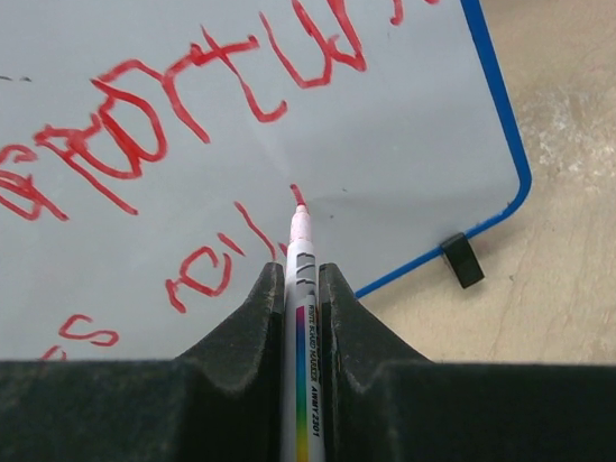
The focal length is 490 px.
Between point (x=405, y=283) and the white marker at (x=302, y=284), the greater distance from the camera belongs to point (x=405, y=283).
The depth at point (x=6, y=19) is 0.14 m.
Seen from the camera, point (x=367, y=140) lies at a depth of 0.20 m.
